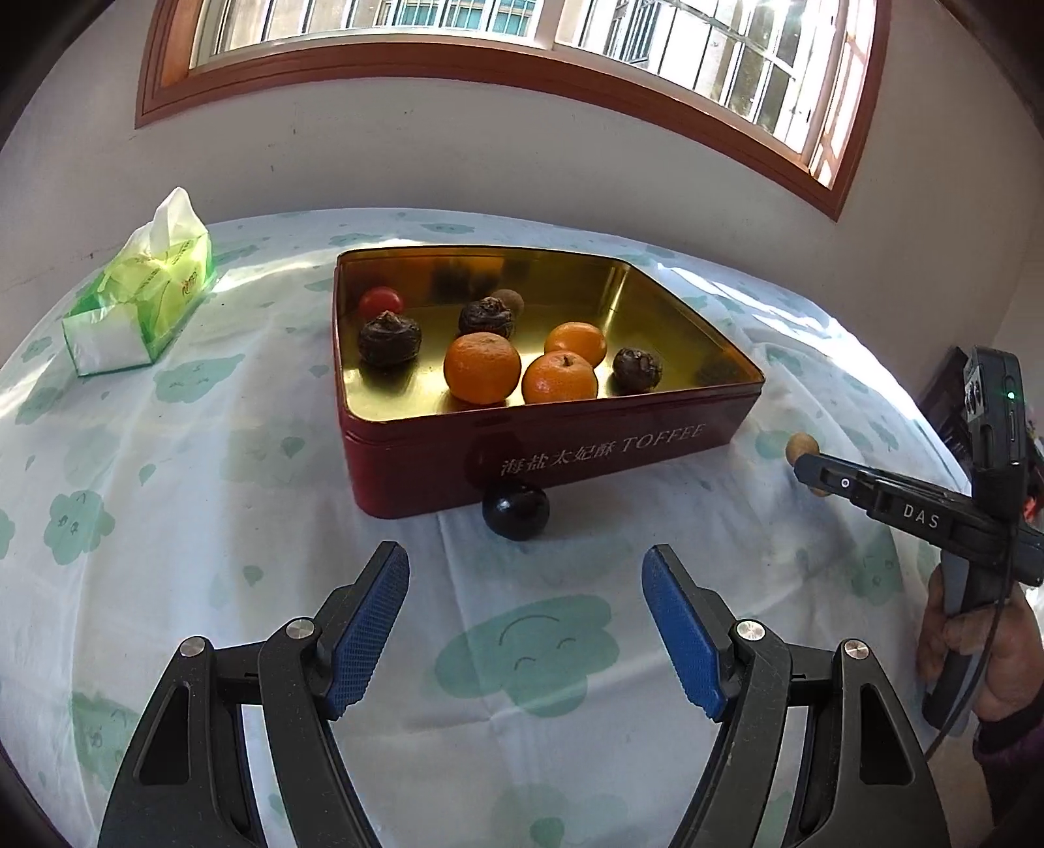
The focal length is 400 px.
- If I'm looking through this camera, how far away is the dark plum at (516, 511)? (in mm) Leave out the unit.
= 151
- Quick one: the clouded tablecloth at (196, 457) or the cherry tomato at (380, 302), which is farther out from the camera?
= cherry tomato
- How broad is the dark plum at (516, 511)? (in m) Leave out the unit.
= 0.027
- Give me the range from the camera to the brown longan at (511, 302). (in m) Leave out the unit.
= 0.274
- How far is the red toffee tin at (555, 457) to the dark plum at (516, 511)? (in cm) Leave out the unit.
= 3.1
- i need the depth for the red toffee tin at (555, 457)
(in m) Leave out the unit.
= 0.169
